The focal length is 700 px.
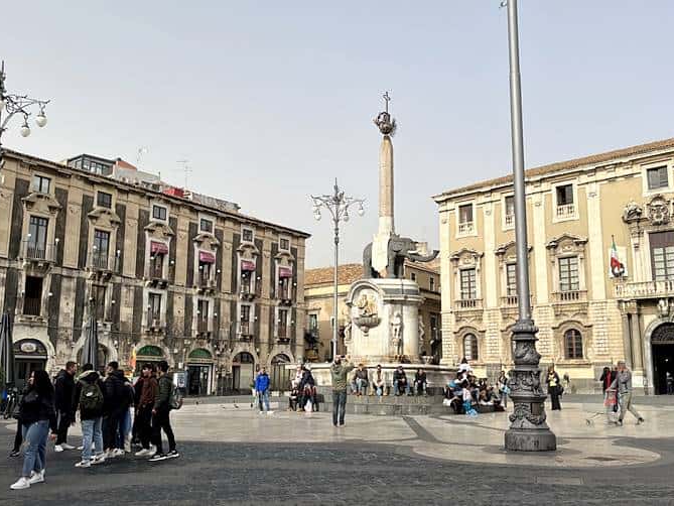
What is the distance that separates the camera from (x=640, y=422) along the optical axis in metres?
18.5

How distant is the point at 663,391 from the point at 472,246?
49.2ft

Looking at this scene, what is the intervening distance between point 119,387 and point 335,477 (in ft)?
13.1

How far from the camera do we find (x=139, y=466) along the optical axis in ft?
33.4

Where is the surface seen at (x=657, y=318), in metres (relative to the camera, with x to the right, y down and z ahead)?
(18.23, 3.70, 40.65)

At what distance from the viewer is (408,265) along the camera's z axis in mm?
62852

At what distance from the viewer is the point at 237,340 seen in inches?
1967

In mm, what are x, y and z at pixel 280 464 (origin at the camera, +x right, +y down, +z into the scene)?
(-826, 3086, 10260)

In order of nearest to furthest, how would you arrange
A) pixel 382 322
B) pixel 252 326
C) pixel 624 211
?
pixel 382 322
pixel 624 211
pixel 252 326

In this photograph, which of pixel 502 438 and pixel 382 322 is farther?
pixel 382 322

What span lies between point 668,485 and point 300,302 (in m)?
48.2

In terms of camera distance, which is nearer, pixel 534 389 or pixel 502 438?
pixel 534 389

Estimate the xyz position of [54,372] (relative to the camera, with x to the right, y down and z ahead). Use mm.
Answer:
(-15289, 6473, 37669)

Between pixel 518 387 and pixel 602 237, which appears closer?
pixel 518 387

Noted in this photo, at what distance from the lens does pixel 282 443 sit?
13.4 m

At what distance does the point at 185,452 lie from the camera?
11902mm

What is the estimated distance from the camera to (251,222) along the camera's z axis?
52389mm

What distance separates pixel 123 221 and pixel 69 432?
2963 centimetres

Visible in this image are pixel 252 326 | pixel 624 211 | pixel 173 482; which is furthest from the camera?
pixel 252 326

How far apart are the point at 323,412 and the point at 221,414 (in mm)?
3369

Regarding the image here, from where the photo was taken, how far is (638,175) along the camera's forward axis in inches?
1686

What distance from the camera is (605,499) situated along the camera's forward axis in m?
7.32

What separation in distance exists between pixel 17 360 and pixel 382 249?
2216 centimetres
